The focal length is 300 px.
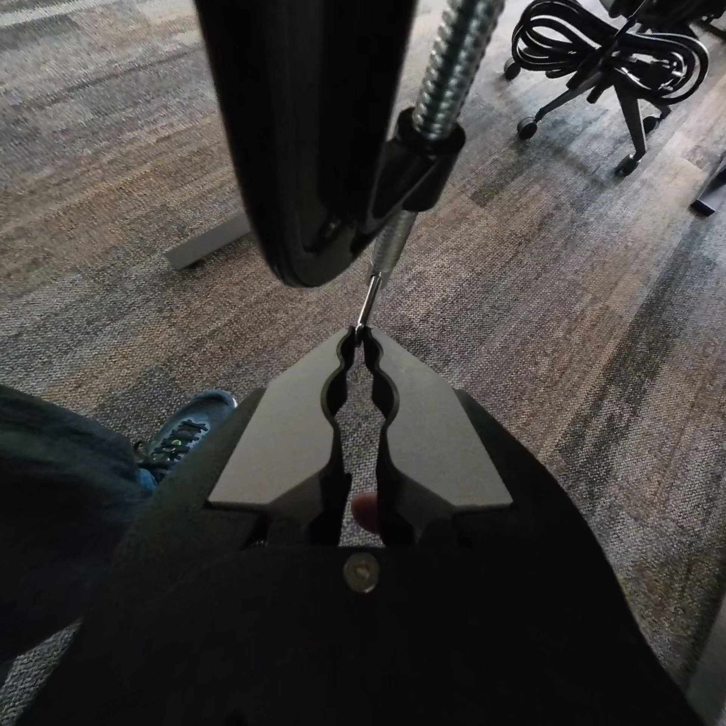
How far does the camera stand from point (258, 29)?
3.5cm

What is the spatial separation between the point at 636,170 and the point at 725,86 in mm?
1190

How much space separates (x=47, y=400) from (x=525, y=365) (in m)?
1.061

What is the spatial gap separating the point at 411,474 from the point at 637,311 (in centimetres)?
119.8

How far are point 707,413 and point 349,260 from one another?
1206 millimetres

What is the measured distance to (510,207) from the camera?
1007 millimetres

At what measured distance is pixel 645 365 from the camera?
85.1cm

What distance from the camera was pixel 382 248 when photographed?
124 millimetres

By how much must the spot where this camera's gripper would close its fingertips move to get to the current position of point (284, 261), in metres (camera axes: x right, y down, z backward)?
(-0.014, -0.006, 0.092)

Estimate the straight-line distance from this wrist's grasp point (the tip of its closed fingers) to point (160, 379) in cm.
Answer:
65.0

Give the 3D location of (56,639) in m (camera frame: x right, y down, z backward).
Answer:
(-0.481, 0.435, -0.479)

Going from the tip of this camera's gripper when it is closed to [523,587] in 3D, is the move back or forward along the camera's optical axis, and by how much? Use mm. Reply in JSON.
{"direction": "back", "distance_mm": 103}

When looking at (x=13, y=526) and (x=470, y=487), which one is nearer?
(x=470, y=487)

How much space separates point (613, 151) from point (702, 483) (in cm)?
124.7

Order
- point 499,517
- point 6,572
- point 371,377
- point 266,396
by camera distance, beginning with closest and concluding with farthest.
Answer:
point 499,517
point 266,396
point 6,572
point 371,377

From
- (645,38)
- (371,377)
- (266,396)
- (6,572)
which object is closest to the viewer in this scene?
(266,396)

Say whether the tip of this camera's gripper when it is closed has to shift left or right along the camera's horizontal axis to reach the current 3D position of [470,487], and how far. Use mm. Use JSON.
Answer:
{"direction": "right", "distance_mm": 26}

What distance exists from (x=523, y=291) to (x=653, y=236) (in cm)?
62.7

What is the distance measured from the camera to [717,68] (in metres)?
1.696

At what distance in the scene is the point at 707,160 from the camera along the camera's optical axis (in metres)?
1.309

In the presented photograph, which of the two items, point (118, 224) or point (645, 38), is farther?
point (118, 224)

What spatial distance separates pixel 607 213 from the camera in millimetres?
1072

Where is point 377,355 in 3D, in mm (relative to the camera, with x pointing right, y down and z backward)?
(6, -3, -120)

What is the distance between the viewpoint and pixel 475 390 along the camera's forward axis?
0.745m

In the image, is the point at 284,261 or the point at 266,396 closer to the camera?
the point at 284,261

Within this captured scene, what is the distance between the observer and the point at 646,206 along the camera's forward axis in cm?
112.1

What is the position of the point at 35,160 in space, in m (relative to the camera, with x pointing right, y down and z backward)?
(-0.849, -0.525, -0.790)
